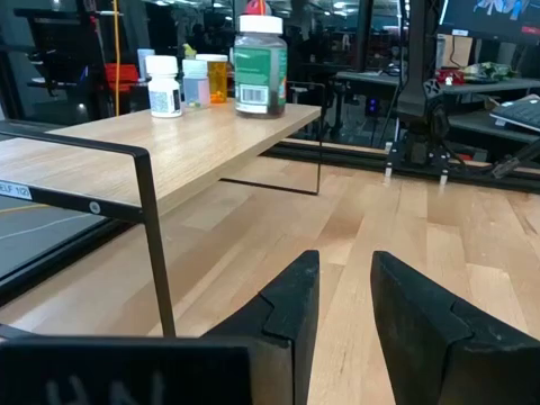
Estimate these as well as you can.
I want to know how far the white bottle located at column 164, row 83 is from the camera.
44.3 cm
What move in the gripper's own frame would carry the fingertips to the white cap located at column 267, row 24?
left: 7.1 cm, up: 11.6 cm, forward: 41.8 cm
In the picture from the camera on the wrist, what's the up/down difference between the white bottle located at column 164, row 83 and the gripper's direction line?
up: 4.4 cm
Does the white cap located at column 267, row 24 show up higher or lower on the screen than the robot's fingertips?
higher
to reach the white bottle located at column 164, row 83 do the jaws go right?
no
